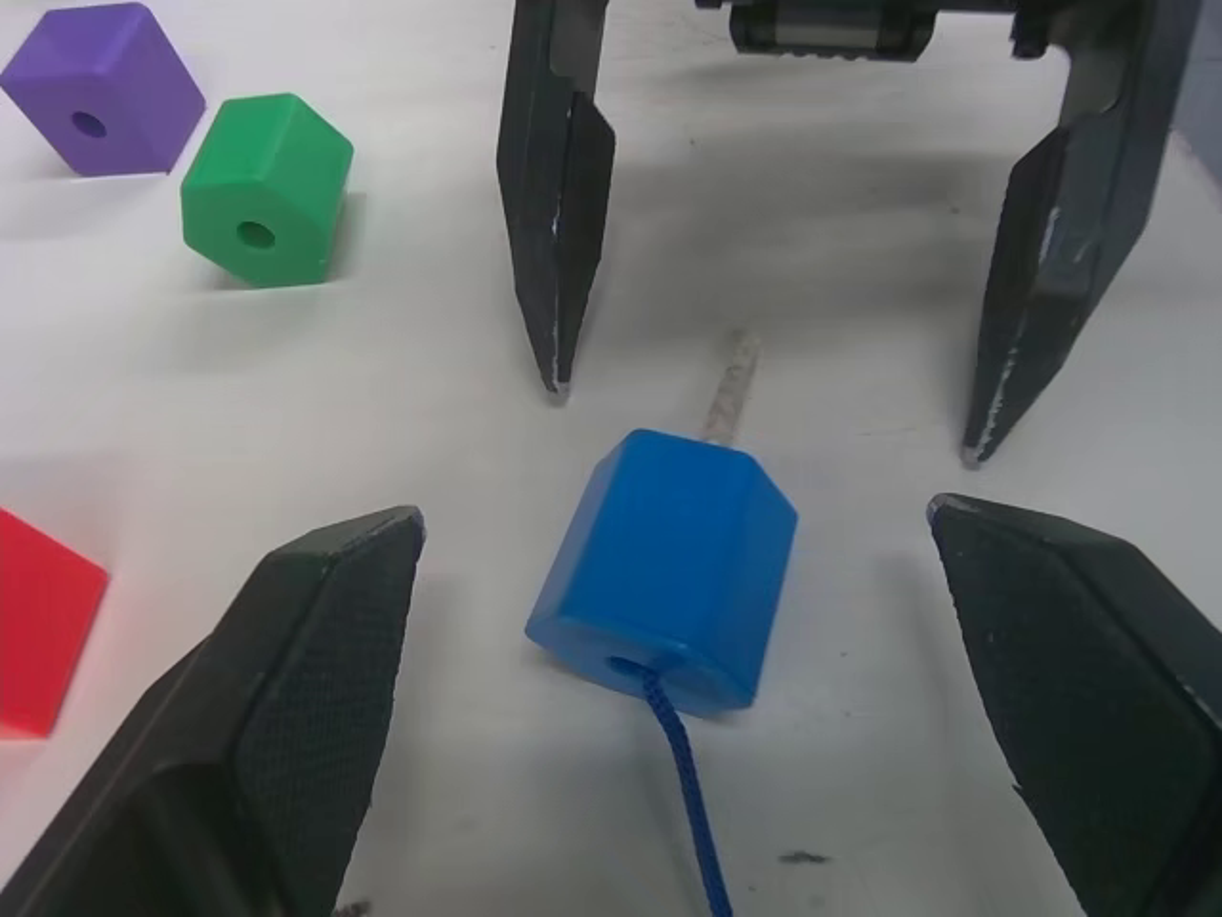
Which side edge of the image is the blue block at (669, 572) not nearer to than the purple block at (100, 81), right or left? left
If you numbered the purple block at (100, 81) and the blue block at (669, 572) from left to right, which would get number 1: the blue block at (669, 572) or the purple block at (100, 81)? the purple block
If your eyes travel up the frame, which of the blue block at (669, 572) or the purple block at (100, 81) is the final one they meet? the purple block
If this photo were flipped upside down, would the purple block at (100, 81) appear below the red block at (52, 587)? yes
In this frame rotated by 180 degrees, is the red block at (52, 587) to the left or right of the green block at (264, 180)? right
